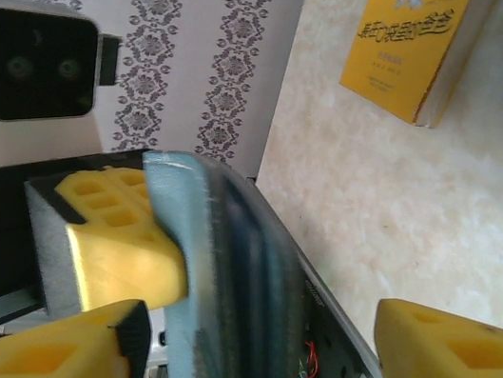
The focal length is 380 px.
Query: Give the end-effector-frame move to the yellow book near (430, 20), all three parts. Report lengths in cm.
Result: 12.7 cm to the right, then 5.7 cm up, then 22.9 cm forward.
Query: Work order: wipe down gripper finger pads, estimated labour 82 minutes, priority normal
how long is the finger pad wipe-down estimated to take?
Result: The work order estimates 82 minutes of labour.
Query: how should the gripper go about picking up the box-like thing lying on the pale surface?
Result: Approach it squarely and close gently on its narrow sides so it doesn't get crushed.
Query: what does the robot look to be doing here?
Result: Possibly handling a blue-grey object
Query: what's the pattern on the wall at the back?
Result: It has vertical bands of dark, ornate floral scrollwork on a pale background.
